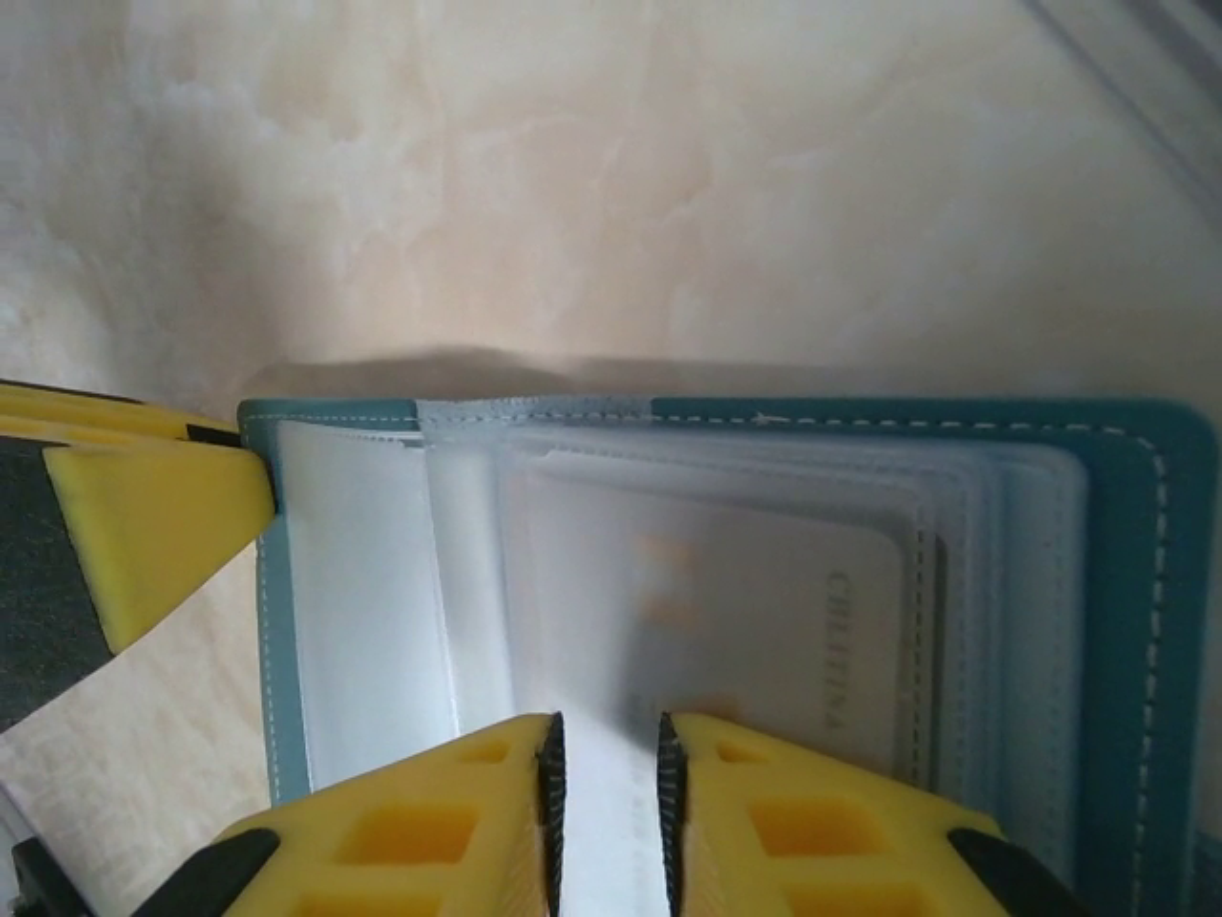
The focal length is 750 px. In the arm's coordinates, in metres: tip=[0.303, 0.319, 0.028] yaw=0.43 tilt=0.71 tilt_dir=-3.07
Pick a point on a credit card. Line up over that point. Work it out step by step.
Credit card: at (764, 631)
Going straight down, the gripper lands at: (671, 709)
Error right in the picture ≈ 0.012 m
Error up in the picture ≈ 0.015 m
Picture right, in the arm's axes = (cos(yaw), sin(yaw)) = (cos(0.43), sin(0.43)) = (0.909, 0.417)
Picture up, in the arm's axes = (-sin(yaw), cos(yaw)) = (-0.417, 0.909)
Move = error right × picture right + error up × picture up = 0.012 × (0.909, 0.417) + 0.015 × (-0.417, 0.909) = (0.005, 0.019) m
New position = tip + move = (0.303, 0.319) + (0.005, 0.019) = (0.308, 0.338) m
Length of the move = √(0.005² + 0.019²) = 0.01965 m
Already lined up (within 0.02 m)? 0.01965 < 0.02, so yes
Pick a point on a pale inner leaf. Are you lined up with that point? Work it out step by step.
Pale inner leaf: at (590, 669)
Going straight down, the gripper lands at: (671, 709)
Error right in the picture ≈ -0.015 m
Error up in the picture ≈ 0.001 m
Picture right, in the arm's axes = (cos(yaw), sin(yaw)) = (cos(0.43), sin(0.43)) = (0.909, 0.417)
Picture up, in the arm's axes = (-sin(yaw), cos(yaw)) = (-0.417, 0.909)
Move = error right × picture right + error up × picture up = -0.015 × (0.909, 0.417) + 0.001 × (-0.417, 0.909) = (-0.014, -0.005) m
New position = tip + move = (0.303, 0.319) + (-0.014, -0.005) = (0.289, 0.314) m
Length of the move = √((-0.014)² + (-0.005)²) = 0.015 m
Lined up (within 0.02 m)? 0.015 < 0.02, so yes
